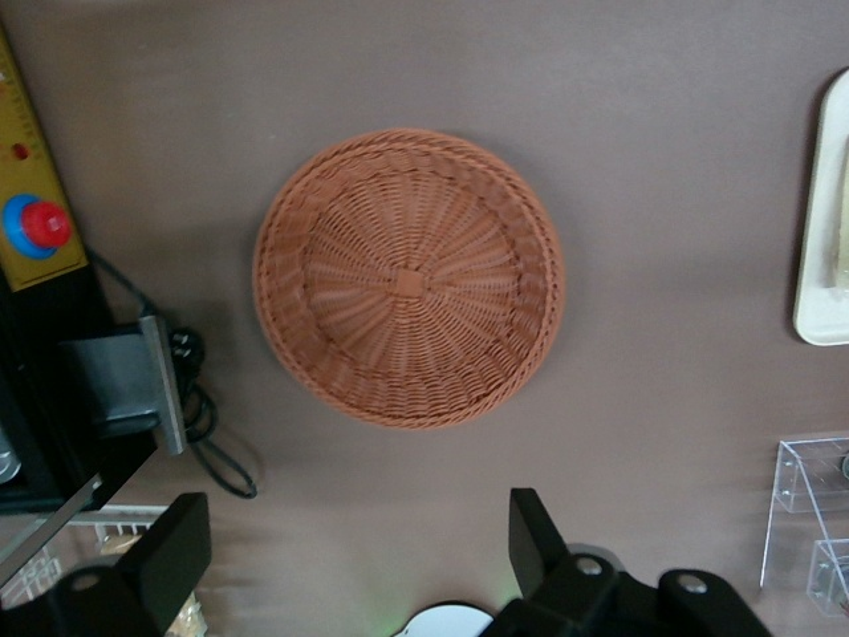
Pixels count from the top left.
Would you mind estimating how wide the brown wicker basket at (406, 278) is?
about 28.9 centimeters

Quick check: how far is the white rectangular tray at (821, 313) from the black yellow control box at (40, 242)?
about 75.9 centimeters

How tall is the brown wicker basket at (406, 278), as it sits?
about 6.2 centimeters

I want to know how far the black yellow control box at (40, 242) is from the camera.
about 46.3 centimeters

